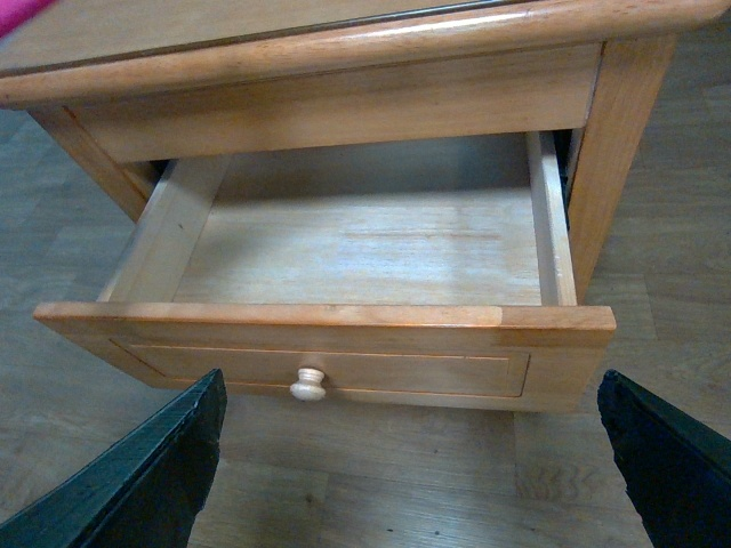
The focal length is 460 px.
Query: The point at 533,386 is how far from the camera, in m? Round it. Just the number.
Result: 0.29
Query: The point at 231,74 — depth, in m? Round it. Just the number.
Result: 0.29
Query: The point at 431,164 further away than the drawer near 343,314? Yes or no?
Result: Yes
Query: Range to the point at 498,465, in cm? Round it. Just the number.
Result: 57
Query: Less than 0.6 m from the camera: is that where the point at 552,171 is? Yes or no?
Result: Yes
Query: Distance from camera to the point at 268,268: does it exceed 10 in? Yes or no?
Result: Yes
